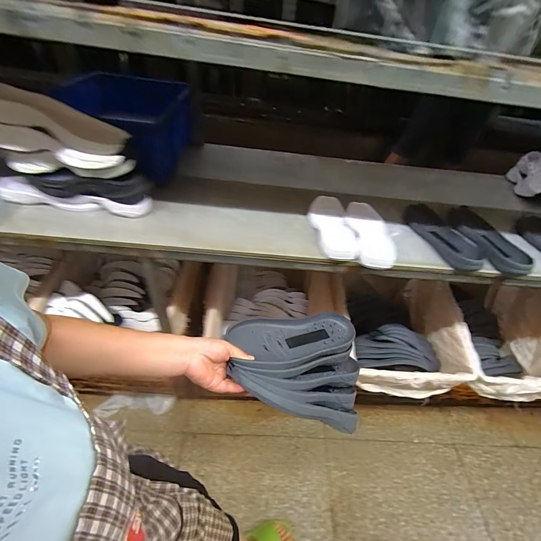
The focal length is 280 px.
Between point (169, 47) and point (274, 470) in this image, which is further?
point (274, 470)

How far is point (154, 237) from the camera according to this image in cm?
68.9

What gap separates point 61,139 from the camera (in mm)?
616

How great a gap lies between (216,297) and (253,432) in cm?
62.2

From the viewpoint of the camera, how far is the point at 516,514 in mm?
1052

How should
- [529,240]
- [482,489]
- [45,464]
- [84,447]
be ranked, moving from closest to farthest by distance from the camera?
[45,464], [84,447], [529,240], [482,489]

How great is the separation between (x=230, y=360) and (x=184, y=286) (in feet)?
2.84

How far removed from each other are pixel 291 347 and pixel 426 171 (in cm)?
97.9

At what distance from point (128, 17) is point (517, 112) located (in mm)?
2311

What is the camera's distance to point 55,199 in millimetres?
701

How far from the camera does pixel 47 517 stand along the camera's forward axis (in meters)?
0.17

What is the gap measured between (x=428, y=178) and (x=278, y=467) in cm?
130.7

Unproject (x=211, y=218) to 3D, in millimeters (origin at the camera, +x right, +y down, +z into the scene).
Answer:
(-155, -135, 746)

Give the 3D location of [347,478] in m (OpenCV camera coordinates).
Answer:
(0.316, 0.857, 1.102)

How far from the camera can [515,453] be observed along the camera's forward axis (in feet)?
4.03

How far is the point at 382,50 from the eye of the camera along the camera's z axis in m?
0.41

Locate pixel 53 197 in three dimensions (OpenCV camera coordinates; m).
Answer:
(-0.527, -0.175, 0.697)

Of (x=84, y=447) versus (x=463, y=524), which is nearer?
(x=84, y=447)

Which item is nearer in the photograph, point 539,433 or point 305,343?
point 305,343

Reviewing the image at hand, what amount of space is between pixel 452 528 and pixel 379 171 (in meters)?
1.40

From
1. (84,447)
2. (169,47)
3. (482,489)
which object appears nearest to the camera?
(84,447)

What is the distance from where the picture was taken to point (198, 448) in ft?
3.77

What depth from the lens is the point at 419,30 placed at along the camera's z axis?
0.43 m
